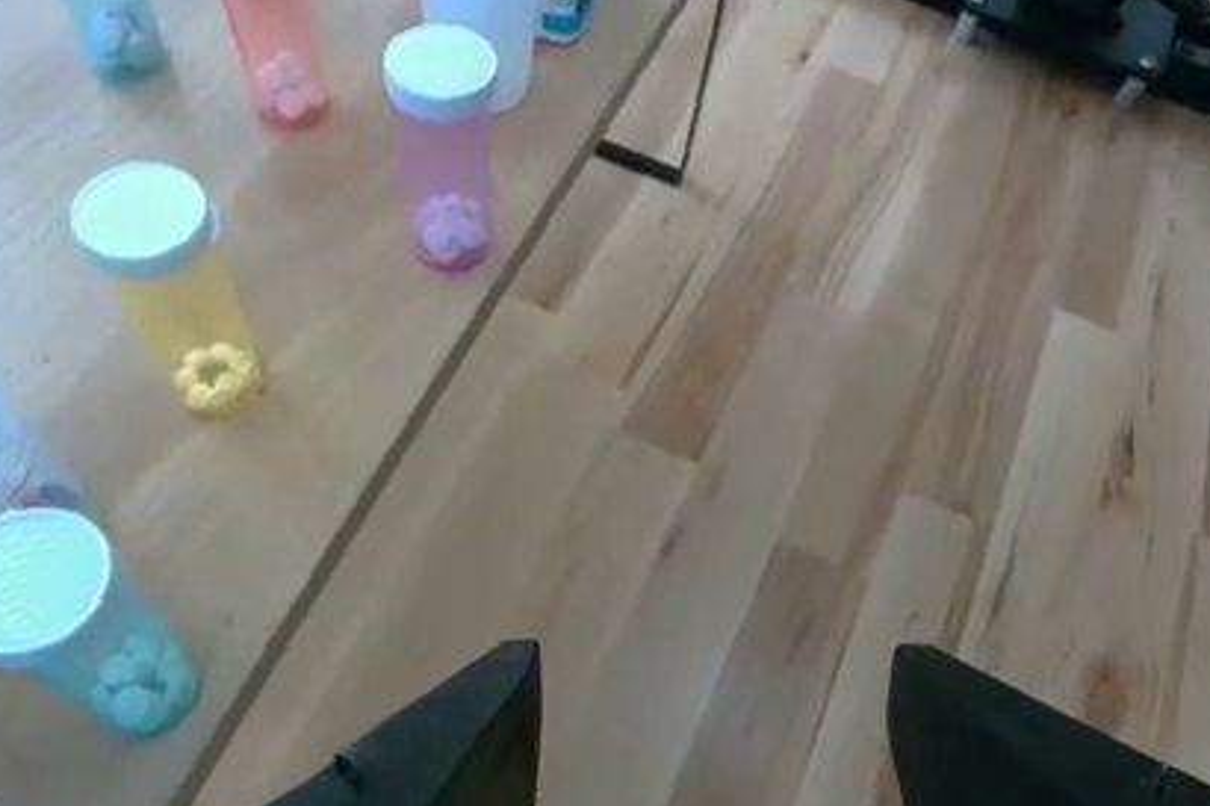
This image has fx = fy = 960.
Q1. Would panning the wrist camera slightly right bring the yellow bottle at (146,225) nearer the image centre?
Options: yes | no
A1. no

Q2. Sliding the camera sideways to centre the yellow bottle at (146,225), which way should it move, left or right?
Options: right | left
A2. left

